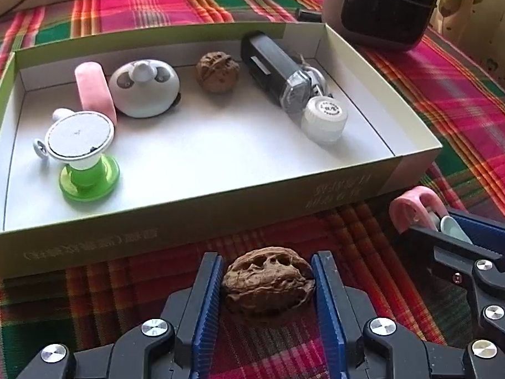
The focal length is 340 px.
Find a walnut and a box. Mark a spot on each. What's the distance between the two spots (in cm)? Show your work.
Walnut: pixel (269, 286), depth ≈ 10.1 cm
Box: pixel (178, 225), depth ≈ 13.5 cm
Offset across the image ≈ 3.9 cm
Depth offset = 13.5 - 10.1 = 3.4 cm
Total distance = sqrt(offset across the image^2 + depth offset^2) = sqrt(3.9^2 + 3.4^2) = 5.2 cm
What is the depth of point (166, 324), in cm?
7.8
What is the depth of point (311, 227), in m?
0.17
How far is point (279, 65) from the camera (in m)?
0.22
